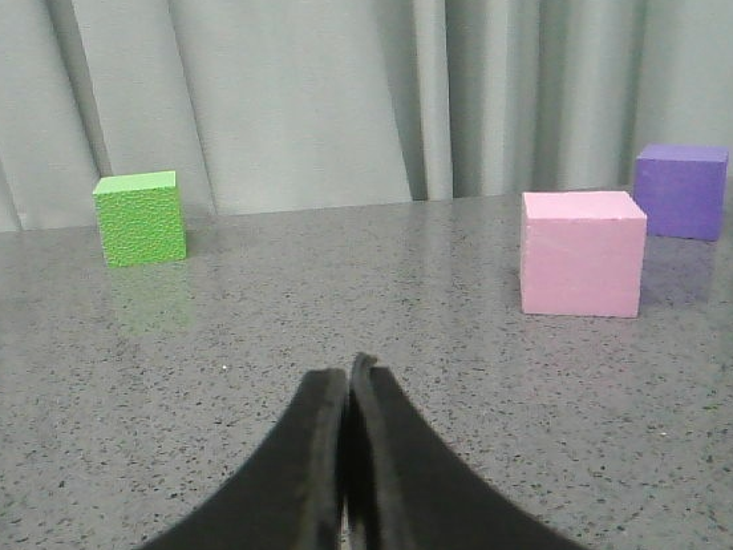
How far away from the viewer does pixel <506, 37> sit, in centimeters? 59.9 cm
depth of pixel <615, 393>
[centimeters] 30.4 cm
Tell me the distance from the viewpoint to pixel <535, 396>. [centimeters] 30.5 cm
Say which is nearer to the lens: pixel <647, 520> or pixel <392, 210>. Pixel <647, 520>
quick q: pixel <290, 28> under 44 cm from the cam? No
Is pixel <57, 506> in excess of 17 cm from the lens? Yes
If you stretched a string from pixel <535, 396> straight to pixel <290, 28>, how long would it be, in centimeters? 42.3 cm
